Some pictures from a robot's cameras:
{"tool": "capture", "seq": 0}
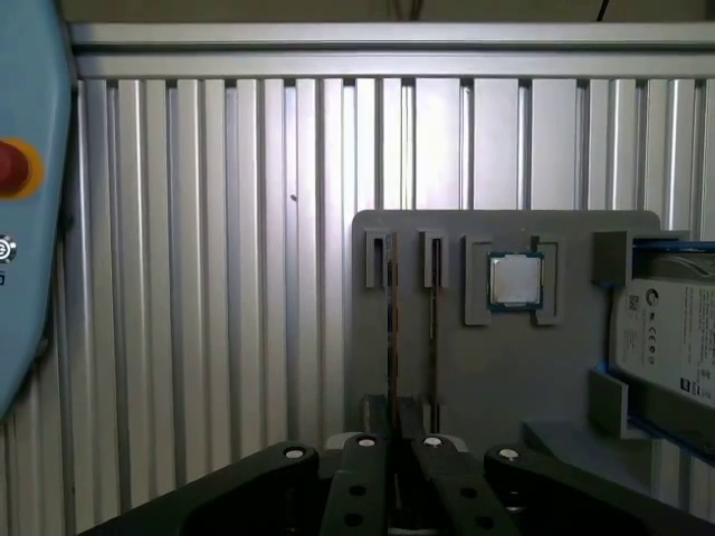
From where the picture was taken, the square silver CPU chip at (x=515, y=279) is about two hundred eighty millimetres away.
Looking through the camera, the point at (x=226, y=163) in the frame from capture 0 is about two hundred ninety-six millimetres away.
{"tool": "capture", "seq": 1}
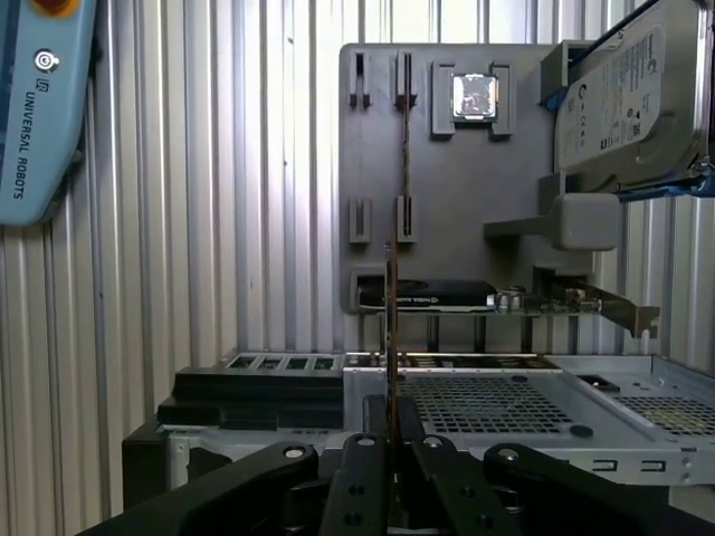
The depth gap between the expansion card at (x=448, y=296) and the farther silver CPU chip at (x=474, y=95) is fifty millimetres.
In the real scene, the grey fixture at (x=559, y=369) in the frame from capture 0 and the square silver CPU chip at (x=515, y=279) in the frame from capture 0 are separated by seventy-one millimetres, point to point.
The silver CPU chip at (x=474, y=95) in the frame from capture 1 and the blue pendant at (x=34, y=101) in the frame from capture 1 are three hundred twenty-six millimetres apart.
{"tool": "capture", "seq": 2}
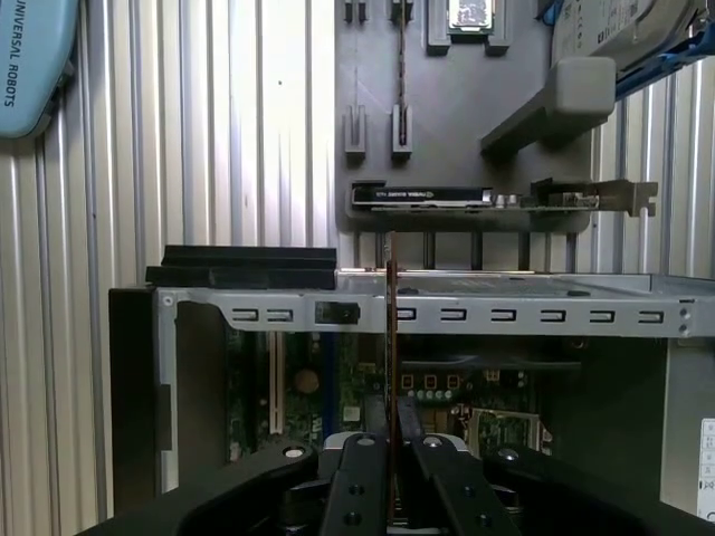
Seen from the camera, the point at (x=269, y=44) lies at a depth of three hundred fifty millimetres.
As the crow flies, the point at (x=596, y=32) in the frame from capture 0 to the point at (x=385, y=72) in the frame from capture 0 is one hundred forty-two millimetres.
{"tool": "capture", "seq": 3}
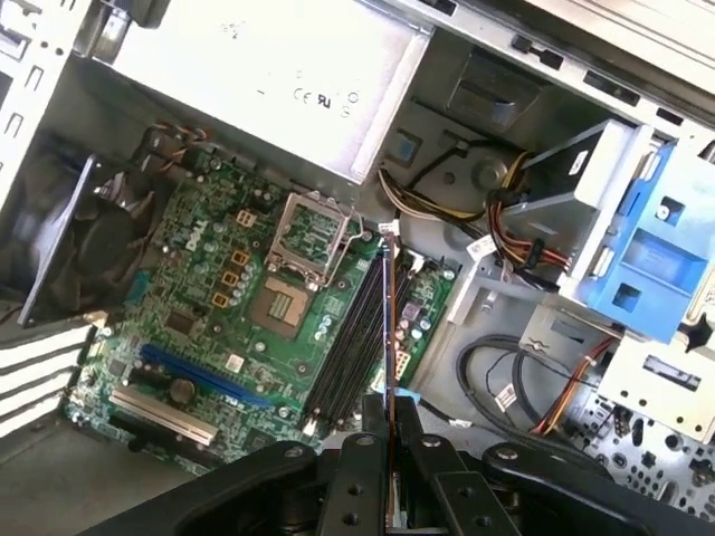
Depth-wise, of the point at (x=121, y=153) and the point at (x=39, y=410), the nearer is the point at (x=121, y=153).
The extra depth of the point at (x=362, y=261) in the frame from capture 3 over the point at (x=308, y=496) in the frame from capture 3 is two hundred forty-seven millimetres.
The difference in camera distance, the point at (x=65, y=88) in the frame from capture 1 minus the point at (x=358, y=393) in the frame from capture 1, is forty-six millimetres.
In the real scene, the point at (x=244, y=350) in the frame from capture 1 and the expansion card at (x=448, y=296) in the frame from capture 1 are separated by one hundred seventy-nine millimetres, point to point.
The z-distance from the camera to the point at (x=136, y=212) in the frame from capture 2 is three hundred fifty-seven millimetres.
